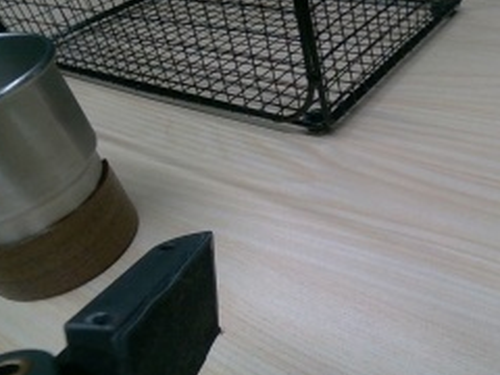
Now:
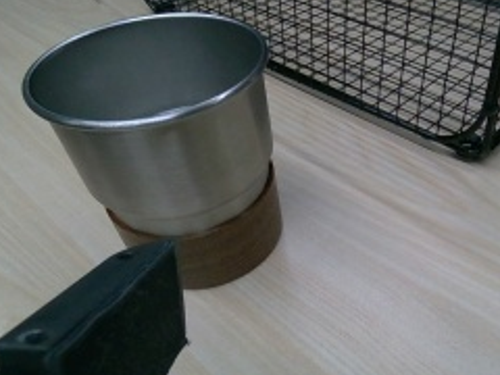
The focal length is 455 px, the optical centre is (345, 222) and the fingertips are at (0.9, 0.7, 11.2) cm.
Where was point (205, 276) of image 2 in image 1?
[52, 281]
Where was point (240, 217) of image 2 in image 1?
[75, 213]
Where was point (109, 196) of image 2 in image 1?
out of view
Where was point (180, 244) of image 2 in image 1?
[12, 251]
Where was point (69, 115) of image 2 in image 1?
out of view
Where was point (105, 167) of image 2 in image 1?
out of view
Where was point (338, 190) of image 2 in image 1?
[196, 184]
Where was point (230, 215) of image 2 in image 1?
[63, 213]
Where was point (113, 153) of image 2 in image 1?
out of view
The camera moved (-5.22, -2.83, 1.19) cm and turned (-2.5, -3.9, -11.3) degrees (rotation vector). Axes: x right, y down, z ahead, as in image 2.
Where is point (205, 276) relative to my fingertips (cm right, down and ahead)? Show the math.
Match in image 1: (52, 281)
Lens distortion: small
Without the rotation = (52, 281) rotated by (2.5, 3.9, 11.3) degrees = (91, 206)
Disparity in x = 91 - 205 = -114 px
Pixels from centre = 91 - 345 = -254 px
Depth = (focal length * move right - pixels from centre * move ahead) / disparity = (455 * (-5.22) - (-254) * 1.19) / (-114) = (-2375.1 - (-302.26)) / (-114) = -2072.84 / (-114) = 18.2 cm
Right of the camera = (x - centre x) * depth / focal length = (205 - 345) * 18.2 / 455 = -5.6 cm
Down from the camera = (y - centre y) * depth / focal length = (276 - 222) * 18.2 / 455 = 2.2 cm
Offset = (right, down, depth) - fingertips = (-5.6, 2.2, 18.2) - (0.9, 0.7, 11.2) = (-6.5, 1.5, 7.0) cm
Between the fingers? no
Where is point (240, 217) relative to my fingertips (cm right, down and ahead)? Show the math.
Match in image 1: (75, 213)
Lens distortion: small
Without the rotation = (75, 213) rotated by (2.5, 3.9, 11.3) degrees = (123, 146)
Disparity in x = 123 - 240 = -117 px
Pixels from centre = 123 - 345 = -222 px
Depth = (focal length * move right - pixels from centre * move ahead) / disparity = (455 * (-5.22) - (-222) * 1.19) / (-117) = (-2375.1 - (-264.18)) / (-117) = -2110.92 / (-117) = 18.0 cm
Right of the camera = (x - centre x) * depth / focal length = (240 - 345) * 18.0 / 455 = -4.2 cm
Down from the camera = (y - centre y) * depth / focal length = (217 - 222) * 18.0 / 455 = -0.2 cm
Offset = (right, down, depth) - fingertips = (-4.2, -0.2, 18.0) - (0.9, 0.7, 11.2) = (-5.1, -0.9, 6.8) cm
Between the fingers? no
